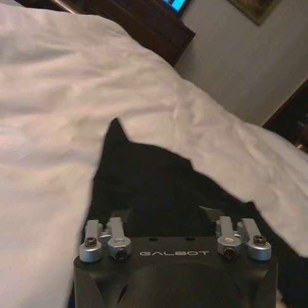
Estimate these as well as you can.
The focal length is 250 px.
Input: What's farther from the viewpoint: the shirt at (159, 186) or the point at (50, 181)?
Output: the shirt at (159, 186)
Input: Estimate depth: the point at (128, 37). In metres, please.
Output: about 1.321 metres
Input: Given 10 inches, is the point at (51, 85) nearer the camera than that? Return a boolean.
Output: false
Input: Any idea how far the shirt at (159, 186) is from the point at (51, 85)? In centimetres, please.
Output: about 24.8 centimetres
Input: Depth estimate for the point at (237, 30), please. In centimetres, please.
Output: about 311.0 centimetres
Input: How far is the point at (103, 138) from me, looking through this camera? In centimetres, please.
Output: about 37.7 centimetres
